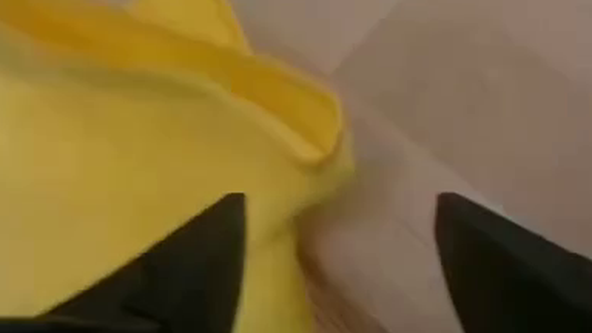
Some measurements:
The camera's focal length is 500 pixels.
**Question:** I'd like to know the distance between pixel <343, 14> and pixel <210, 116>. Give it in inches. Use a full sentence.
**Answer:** Measured in 3D, the distance from pixel <343, 14> to pixel <210, 116> is 2.3 in.

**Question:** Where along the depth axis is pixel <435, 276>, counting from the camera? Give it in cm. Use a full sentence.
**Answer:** In this image, the depth of pixel <435, 276> is roughly 13.4 cm.

